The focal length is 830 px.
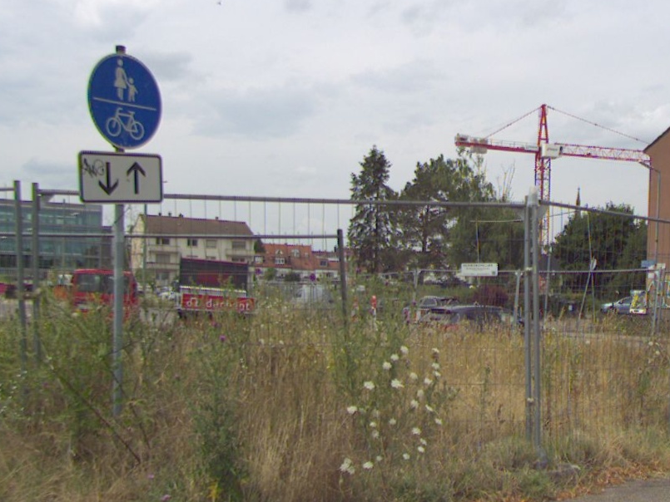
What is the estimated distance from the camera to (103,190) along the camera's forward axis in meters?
5.56

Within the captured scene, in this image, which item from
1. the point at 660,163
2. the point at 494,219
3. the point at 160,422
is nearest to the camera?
the point at 160,422

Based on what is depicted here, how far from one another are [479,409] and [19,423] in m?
3.32

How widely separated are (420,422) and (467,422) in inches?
14.6

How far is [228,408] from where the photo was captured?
564 centimetres

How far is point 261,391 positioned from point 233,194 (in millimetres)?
1330

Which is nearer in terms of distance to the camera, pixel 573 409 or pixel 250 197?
pixel 250 197

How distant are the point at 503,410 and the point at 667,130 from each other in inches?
1637

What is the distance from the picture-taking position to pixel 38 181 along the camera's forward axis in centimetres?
593

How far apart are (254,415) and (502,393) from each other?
1.95 m

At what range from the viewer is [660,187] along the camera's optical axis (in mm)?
43424

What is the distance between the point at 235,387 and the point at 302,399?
59cm

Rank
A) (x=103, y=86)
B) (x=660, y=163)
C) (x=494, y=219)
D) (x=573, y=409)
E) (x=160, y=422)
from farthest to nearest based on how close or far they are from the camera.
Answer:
(x=494, y=219)
(x=660, y=163)
(x=573, y=409)
(x=103, y=86)
(x=160, y=422)

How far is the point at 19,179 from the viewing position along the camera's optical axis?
5888 mm

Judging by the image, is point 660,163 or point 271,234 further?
point 660,163

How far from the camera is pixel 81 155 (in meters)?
5.51

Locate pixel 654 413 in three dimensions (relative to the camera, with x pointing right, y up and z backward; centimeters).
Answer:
(279, -136, -690)

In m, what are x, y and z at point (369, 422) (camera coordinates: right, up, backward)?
(0.27, -1.24, -6.16)

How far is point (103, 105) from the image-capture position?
566 centimetres

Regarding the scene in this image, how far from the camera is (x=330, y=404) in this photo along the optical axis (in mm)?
5642

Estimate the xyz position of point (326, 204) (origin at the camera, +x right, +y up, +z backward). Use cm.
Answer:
(-4, 30, -578)

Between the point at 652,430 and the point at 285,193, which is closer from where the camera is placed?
the point at 285,193

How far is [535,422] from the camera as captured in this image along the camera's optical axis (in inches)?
242
